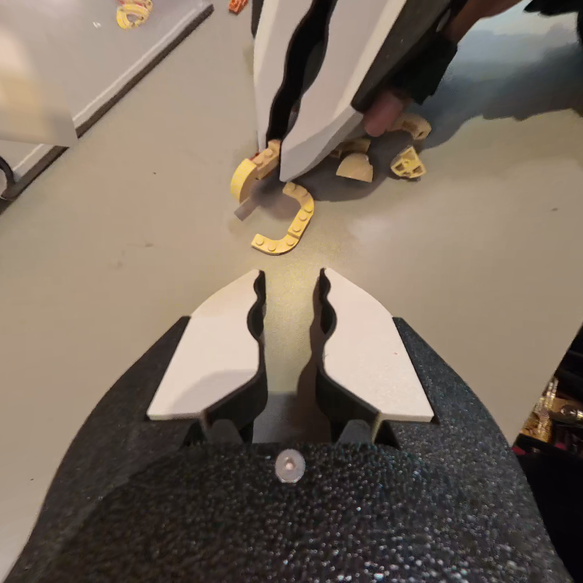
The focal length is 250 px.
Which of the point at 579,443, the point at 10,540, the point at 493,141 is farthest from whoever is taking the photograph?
the point at 493,141

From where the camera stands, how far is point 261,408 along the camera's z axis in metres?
0.076

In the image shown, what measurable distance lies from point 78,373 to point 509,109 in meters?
0.320

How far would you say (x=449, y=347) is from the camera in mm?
142

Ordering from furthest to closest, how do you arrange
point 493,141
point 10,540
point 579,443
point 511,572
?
point 493,141 > point 579,443 > point 10,540 > point 511,572

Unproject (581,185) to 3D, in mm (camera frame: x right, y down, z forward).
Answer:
(192, -70, 166)

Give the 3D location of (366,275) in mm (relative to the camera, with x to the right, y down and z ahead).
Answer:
(45, -10, 150)

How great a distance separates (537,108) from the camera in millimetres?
179

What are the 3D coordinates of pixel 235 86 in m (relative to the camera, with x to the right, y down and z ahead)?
(-0.038, -0.141, 0.177)

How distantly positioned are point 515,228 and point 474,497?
0.567 feet

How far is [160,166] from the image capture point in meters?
0.162

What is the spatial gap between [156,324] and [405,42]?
0.167 metres

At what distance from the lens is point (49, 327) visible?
13.9cm

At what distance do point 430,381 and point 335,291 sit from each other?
0.049m

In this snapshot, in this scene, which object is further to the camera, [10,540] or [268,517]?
[10,540]

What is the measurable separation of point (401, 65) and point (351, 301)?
94mm

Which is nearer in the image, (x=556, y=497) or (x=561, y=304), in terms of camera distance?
(x=556, y=497)

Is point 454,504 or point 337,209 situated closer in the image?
point 454,504

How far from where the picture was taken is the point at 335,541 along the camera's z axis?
40mm

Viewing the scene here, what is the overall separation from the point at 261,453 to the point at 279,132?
15.2 centimetres

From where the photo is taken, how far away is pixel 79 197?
155 mm

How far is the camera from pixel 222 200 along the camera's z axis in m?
0.158

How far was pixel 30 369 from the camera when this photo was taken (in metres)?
0.134
